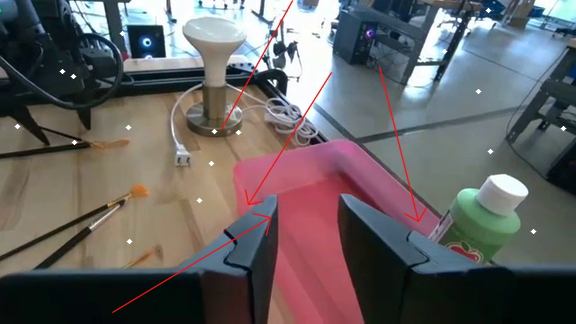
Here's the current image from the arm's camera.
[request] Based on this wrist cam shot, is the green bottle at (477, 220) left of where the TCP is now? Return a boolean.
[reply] False
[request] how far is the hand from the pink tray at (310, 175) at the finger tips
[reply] 32.2cm
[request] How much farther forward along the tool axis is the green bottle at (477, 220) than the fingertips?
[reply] 10.5cm
